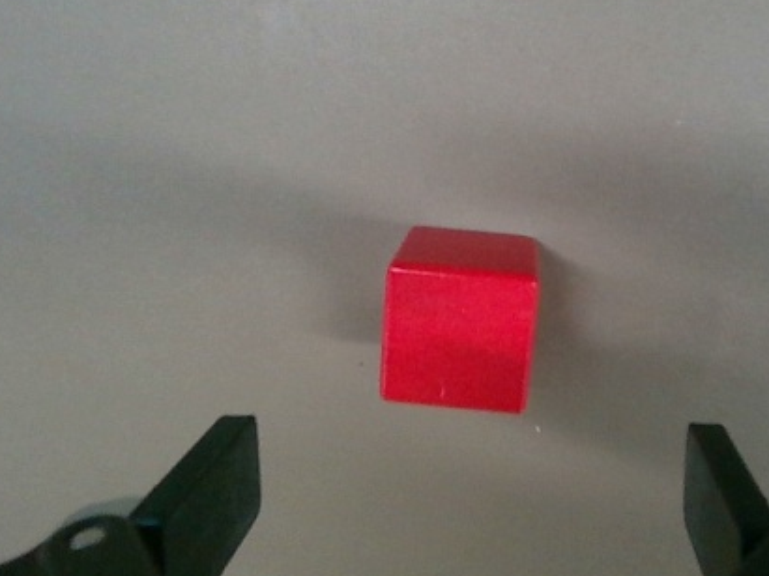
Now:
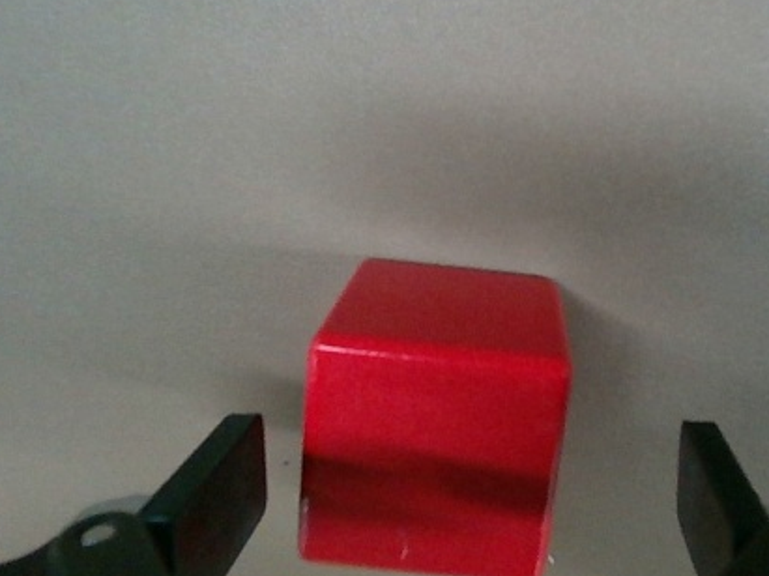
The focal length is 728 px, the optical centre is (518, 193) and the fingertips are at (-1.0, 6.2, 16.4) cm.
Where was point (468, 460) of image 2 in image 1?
[479, 336]
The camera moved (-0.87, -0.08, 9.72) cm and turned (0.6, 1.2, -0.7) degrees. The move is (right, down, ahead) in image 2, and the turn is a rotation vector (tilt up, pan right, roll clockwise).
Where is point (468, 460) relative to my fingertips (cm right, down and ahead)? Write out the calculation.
Same point in image 1: (479, 336)
Lens distortion: small
Without the rotation = (479, 336) rotated by (-0.6, -1.2, 0.7) degrees = (462, 344)
Shift in y = 344 − 460 = -116 px
Pixels from centre = 344 − 193 = 151 px
Depth = (focal length × move down − pixels from centre × move ahead) / shift = (728 × (-0.08) − 151 × 9.72) / (-116) = (-58.24 − 1467.72) / (-116) = -1525.96 / (-116) = 13.2 cm
Right of the camera = (x − centre x) × depth / focal length = (468 − 518) × 13.2 / 728 = -0.9 cm
Down from the camera = (y − centre y) × depth / focal length = (460 − 193) × 13.2 / 728 = 4.8 cm
Offset = (right, down, depth) − fingertips = (-0.9, 4.8, 13.2) − (-1.0, 6.2, 16.4) = (0.1, -1.4, -3.2) cm
Is that point where the fingertips would close? maybe
